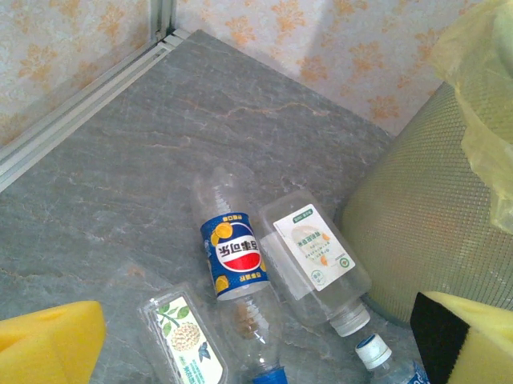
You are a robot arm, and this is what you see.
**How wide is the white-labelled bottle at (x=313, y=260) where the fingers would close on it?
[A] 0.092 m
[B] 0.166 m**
[A] 0.092 m

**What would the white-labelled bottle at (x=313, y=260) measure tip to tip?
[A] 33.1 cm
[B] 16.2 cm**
[B] 16.2 cm

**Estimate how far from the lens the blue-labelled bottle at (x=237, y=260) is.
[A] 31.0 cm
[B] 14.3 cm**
[A] 31.0 cm

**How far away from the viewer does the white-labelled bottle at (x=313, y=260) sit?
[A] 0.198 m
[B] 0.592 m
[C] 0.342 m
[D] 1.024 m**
[C] 0.342 m

